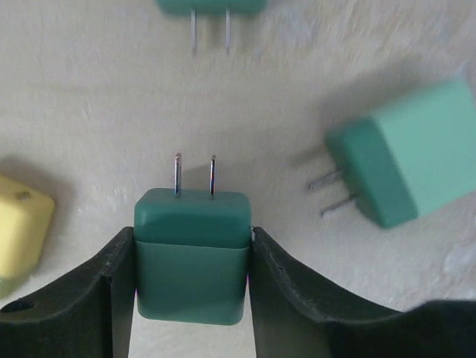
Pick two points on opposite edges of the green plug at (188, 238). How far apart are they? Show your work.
Physical span ≈ 4.1 cm
Opposite edges: (134, 234), (249, 243)
Span in pixels = sqrt((249 - 134)^2 + (243 - 234)^2) = 115 px
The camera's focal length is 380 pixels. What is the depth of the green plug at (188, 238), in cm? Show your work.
Depth = focal length * physical span / span in pixels = 380 * 4.1 / 115 = 13.5 cm
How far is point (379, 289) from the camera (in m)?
0.168
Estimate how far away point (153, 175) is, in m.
0.168
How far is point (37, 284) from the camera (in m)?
0.183
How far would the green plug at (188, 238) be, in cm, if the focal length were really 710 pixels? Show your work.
Depth = focal length * physical span / span in pixels = 710 * 4.1 / 115 = 25.3 cm
